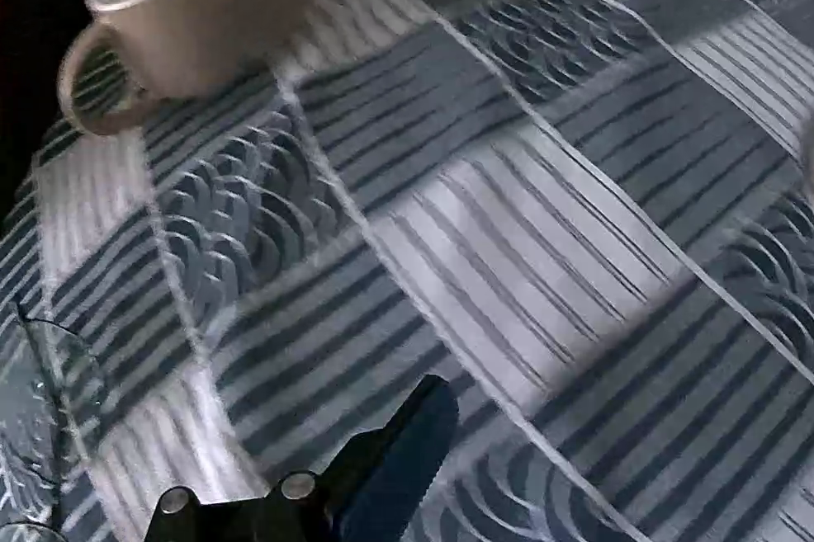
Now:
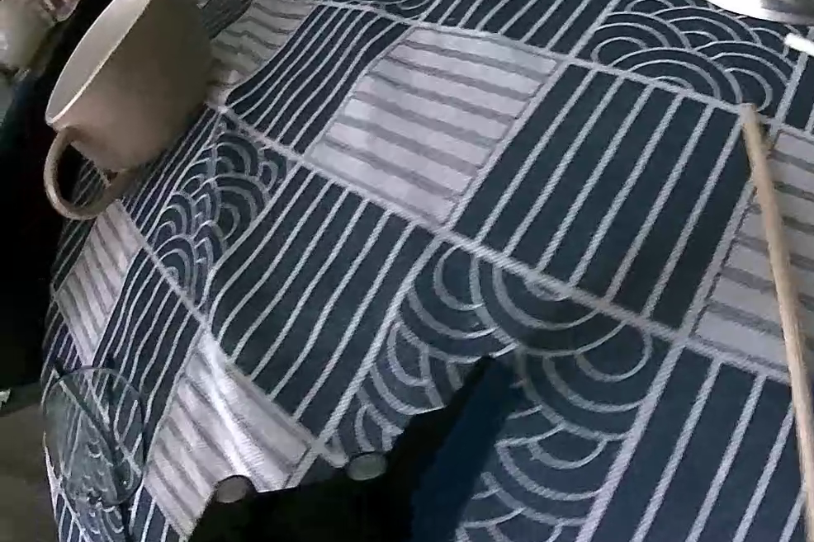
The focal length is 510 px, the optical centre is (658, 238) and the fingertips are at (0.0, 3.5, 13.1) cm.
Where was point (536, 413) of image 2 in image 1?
out of view
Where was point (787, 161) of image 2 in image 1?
out of view
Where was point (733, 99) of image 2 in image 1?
out of view
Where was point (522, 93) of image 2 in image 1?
[636, 288]
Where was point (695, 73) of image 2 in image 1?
[802, 334]
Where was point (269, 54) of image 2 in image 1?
[362, 49]
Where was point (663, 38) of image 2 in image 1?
[785, 278]
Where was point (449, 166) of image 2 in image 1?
[539, 339]
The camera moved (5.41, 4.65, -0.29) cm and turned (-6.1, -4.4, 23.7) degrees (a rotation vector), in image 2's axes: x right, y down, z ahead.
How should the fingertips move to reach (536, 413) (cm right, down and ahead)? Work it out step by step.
Match in image 1: out of view, so can't triangulate
Depth ≈ 11.9 cm
Right of the camera ≈ -3.0 cm
Down from the camera ≈ 4.4 cm
From the fingertips = (right, down, depth) − fingertips = (-3.0, 4.4, 11.9) − (0.0, 3.5, 13.1) = (-3.0, 0.9, -1.2) cm
If I closed now, would that point be between the fingertips? maybe
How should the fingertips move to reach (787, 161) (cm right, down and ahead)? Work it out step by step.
Match in image 1: out of view, so can't triangulate
Depth ≈ 15.1 cm
Right of the camera ≈ 4.0 cm
Down from the camera ≈ -2.3 cm
From the fingertips = (right, down, depth) − fingertips = (4.0, -2.3, 15.1) − (0.0, 3.5, 13.1) = (4.0, -5.8, 2.0) cm
If I closed now, would that point be between the fingertips? no
